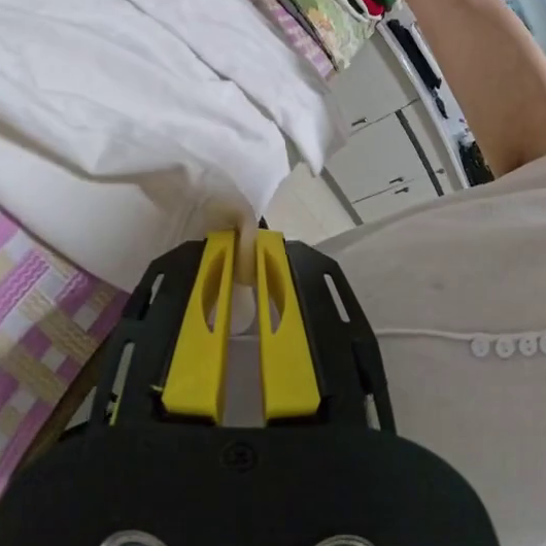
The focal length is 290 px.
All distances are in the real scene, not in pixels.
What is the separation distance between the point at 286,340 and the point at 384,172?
1764mm

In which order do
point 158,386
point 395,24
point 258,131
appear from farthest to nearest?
1. point 395,24
2. point 258,131
3. point 158,386

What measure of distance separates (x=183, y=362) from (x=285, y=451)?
0.035 metres

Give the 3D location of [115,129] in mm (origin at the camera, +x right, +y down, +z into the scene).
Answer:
(-112, -99, 170)

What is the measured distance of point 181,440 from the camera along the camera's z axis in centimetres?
5.2

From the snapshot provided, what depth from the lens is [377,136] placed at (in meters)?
1.449

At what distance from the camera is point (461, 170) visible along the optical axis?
134.2cm

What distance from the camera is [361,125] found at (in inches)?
56.72

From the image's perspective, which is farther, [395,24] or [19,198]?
[395,24]

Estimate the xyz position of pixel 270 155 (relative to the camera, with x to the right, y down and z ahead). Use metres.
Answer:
(-0.002, -0.123, 0.286)

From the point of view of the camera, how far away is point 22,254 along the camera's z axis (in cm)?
13.3

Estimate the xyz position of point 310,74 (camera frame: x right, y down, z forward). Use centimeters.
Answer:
(5.6, -27.3, 34.1)

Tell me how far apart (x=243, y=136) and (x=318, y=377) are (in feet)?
0.833

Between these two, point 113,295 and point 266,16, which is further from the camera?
point 266,16

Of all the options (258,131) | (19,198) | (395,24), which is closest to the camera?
(19,198)

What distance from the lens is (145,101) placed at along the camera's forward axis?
0.626 ft

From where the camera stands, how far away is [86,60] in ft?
0.504

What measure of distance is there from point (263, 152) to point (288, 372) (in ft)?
0.835

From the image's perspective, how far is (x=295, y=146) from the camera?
315 millimetres

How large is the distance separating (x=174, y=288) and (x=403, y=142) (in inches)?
66.28

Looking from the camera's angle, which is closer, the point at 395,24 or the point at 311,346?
the point at 311,346

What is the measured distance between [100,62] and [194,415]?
0.249 m

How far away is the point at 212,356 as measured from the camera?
75 millimetres
